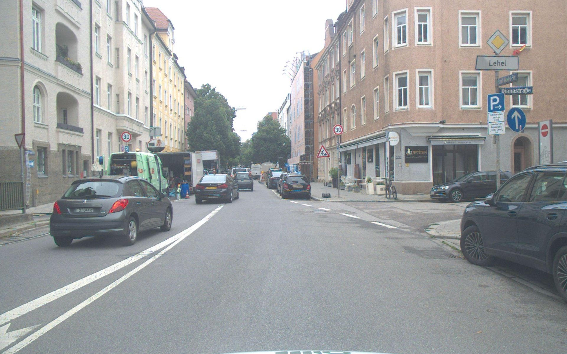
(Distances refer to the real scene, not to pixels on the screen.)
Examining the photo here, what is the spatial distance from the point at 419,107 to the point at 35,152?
2046 centimetres

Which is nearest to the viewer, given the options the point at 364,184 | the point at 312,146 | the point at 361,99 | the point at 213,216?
the point at 213,216

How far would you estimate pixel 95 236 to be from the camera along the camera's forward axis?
970cm

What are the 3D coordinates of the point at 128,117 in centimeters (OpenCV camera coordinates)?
(-1317, -450, 3942)

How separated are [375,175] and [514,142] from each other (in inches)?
367

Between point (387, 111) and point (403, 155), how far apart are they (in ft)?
9.90

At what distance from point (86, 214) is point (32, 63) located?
17367 mm

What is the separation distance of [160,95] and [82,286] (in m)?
54.2

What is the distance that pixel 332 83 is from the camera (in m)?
50.4

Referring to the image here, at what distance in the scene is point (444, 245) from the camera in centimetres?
1060

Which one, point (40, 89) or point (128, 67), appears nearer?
point (40, 89)

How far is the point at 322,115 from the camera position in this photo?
56318mm

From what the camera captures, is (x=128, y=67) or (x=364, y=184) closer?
(x=364, y=184)

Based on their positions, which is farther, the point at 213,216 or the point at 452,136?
the point at 452,136

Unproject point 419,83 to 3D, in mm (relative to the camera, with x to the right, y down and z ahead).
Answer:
(7513, -4973, 27251)

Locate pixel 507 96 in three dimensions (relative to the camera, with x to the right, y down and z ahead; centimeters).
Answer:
(1286, -437, 2794)

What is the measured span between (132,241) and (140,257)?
1614mm

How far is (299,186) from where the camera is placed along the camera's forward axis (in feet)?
93.1

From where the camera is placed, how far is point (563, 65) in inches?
1108

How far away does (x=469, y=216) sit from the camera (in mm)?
8562

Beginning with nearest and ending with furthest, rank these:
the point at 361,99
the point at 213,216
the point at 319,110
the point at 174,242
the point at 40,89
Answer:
1. the point at 174,242
2. the point at 213,216
3. the point at 40,89
4. the point at 361,99
5. the point at 319,110

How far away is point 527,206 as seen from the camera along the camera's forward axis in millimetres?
6855

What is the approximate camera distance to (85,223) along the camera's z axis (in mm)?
9755
